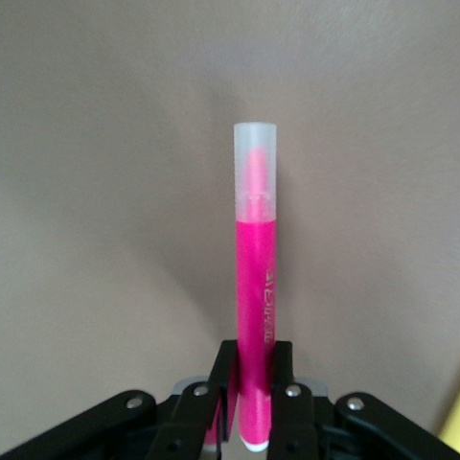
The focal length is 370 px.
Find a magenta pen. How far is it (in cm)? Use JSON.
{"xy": [254, 138], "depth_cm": 12.6}
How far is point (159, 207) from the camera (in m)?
0.175
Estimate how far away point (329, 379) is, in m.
0.185
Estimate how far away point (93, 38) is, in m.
0.161
